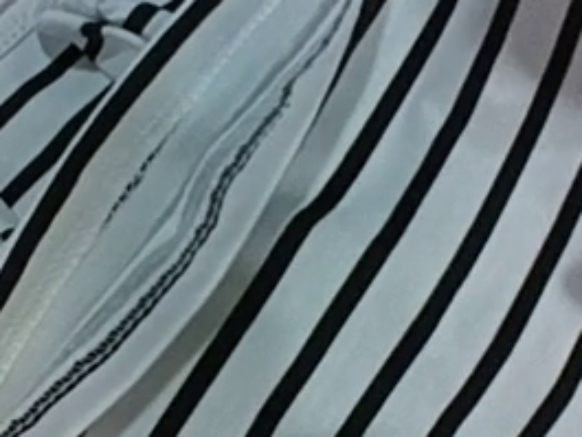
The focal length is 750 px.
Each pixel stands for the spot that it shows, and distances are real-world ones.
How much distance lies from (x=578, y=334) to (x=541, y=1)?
0.312 feet

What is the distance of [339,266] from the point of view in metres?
0.187

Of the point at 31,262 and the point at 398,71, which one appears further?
the point at 398,71

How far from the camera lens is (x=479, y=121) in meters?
0.198

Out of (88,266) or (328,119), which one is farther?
(328,119)

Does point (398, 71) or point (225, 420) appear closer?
point (225, 420)

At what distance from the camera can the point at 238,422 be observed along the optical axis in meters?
0.177

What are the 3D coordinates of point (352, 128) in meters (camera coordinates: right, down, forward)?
(0.016, -0.024, 0.195)

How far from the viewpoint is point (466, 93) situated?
0.200m

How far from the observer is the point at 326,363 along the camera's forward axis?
0.182 metres

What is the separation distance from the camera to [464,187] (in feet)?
0.636

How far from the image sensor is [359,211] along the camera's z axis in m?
0.191

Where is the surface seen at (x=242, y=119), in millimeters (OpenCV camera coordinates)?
(-12, -25, 184)

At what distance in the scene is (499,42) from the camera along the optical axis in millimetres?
203

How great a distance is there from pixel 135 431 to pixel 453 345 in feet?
0.267

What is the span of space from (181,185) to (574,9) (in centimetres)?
12.5

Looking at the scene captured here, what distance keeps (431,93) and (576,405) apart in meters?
0.091

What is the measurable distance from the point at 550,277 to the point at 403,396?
1.94 inches

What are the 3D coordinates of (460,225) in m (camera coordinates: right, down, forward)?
(0.044, 0.002, 0.191)

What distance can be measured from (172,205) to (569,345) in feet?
0.352

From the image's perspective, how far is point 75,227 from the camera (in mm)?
169
